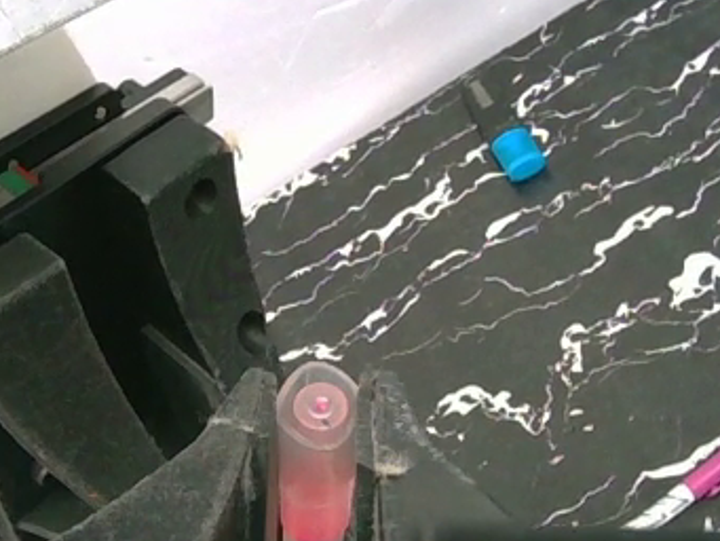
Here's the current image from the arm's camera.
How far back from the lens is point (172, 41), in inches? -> 25
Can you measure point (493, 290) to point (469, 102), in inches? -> 7
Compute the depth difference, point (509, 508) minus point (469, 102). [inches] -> -7
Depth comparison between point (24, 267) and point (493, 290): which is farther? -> point (493, 290)
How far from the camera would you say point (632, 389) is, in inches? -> 19
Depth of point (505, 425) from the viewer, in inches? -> 20
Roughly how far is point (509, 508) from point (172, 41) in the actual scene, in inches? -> 15
